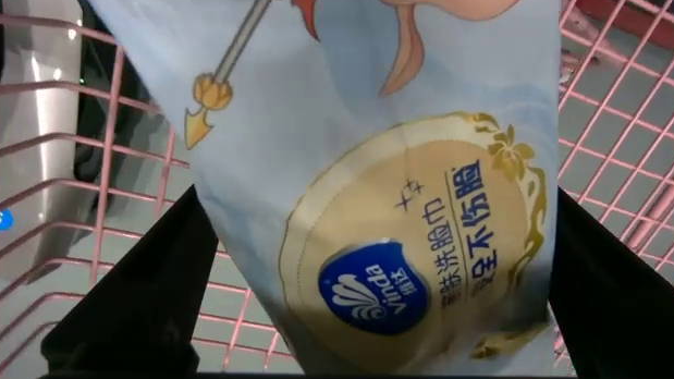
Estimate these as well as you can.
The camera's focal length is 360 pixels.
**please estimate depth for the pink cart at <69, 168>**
56.4 centimeters

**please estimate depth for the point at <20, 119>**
51.7 centimeters

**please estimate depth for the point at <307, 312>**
7.9 centimeters

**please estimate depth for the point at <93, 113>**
55.5 centimeters

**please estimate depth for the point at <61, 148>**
54.5 centimeters

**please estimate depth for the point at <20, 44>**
48.9 centimeters

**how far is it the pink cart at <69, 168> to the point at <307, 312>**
64.4 centimeters

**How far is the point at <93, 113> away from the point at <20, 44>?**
11.8 centimeters

